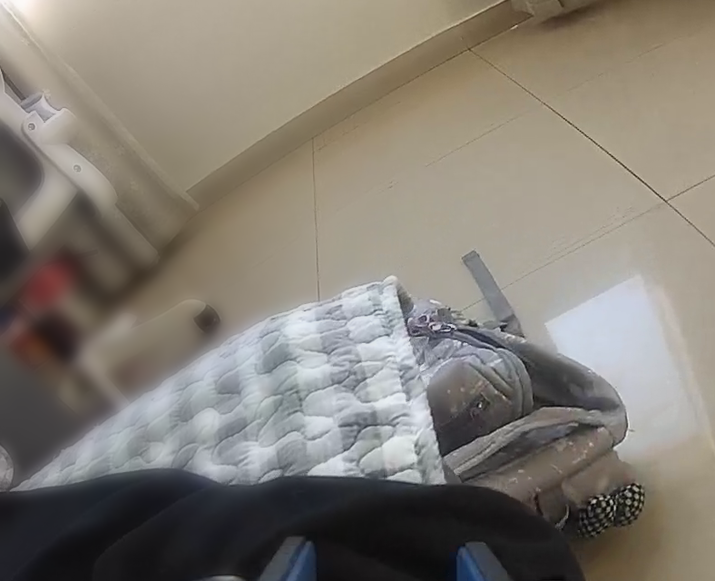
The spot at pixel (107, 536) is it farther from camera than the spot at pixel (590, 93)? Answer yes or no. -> no
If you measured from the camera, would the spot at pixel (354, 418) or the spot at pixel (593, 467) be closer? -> spot at pixel (354, 418)
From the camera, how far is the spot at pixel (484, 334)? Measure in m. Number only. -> 0.598
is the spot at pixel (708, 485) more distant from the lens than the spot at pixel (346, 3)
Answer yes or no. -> no
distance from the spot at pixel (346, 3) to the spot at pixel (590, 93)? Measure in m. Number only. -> 0.977
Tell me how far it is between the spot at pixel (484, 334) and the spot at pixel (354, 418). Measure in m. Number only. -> 0.361
